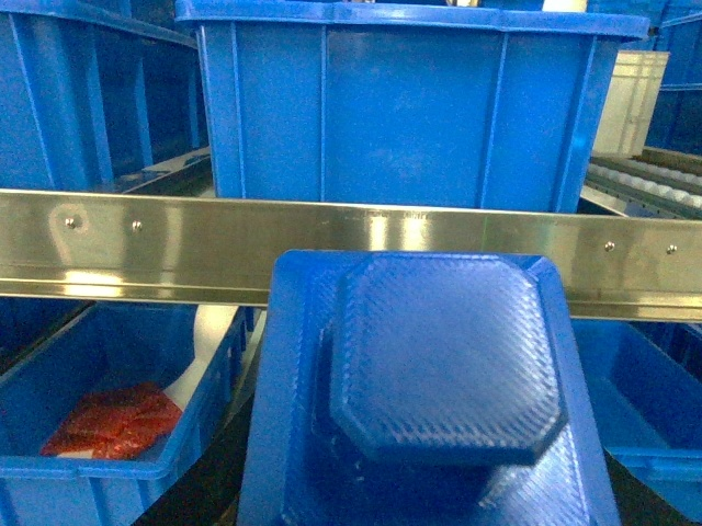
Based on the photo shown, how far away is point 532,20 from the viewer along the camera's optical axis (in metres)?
0.31

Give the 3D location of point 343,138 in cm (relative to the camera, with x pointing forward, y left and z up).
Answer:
(35.2, 1.4, 10.8)

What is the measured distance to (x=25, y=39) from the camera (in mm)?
333

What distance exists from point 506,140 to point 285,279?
334 mm

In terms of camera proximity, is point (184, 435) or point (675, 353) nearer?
point (184, 435)

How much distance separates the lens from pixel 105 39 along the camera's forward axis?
39.0cm

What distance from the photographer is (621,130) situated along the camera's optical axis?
100.9cm

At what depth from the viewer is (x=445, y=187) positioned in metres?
0.37

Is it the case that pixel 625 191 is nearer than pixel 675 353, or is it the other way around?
pixel 625 191

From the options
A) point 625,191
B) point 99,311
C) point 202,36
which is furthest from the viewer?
point 99,311

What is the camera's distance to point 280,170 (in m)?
0.36

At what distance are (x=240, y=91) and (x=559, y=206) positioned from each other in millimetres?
277

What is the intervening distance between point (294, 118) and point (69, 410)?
847 millimetres

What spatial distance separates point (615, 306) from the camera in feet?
1.32

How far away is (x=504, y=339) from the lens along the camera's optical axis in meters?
0.07

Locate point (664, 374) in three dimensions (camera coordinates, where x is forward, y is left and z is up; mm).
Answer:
(912, -627, -208)

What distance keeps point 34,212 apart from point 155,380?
0.79 m

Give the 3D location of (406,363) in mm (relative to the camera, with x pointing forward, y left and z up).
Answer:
(62, -6, -12)

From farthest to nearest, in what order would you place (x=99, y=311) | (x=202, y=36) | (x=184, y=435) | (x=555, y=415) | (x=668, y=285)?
(x=99, y=311) > (x=184, y=435) > (x=668, y=285) > (x=202, y=36) > (x=555, y=415)

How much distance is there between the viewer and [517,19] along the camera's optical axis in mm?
314

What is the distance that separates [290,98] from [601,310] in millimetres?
323

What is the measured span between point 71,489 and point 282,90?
1.870ft
